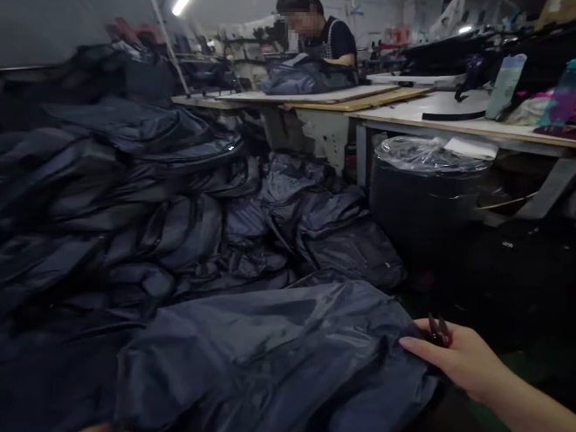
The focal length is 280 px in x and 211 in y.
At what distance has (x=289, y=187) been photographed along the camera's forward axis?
1254mm

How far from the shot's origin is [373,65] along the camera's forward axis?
18.765 feet

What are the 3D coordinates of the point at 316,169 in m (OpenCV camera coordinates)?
(0.154, -0.304, 1.416)

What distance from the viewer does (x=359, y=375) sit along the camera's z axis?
10.32 inches

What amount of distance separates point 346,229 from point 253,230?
38.1 centimetres

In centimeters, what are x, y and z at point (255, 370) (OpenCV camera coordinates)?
(-3.3, 21.5, 28.2)

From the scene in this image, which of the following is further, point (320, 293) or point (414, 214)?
point (414, 214)

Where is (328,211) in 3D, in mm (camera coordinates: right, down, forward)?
(174, -20, 1144)

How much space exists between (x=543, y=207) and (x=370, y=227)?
60.4 cm

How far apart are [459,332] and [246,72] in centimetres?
197.1

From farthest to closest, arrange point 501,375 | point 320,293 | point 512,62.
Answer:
point 512,62 → point 320,293 → point 501,375

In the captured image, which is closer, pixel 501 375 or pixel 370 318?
pixel 501 375

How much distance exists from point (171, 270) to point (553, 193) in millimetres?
1335

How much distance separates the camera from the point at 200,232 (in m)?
1.17

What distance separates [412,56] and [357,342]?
2420 mm

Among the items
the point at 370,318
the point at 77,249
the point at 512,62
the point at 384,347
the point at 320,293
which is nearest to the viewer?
the point at 384,347

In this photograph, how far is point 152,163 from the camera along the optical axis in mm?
1201

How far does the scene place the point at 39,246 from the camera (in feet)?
3.86

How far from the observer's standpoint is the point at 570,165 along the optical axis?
0.62 meters

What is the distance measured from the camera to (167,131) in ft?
4.05

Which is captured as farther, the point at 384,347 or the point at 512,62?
the point at 512,62

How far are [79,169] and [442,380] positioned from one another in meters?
1.25

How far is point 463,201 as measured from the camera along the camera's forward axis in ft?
2.55
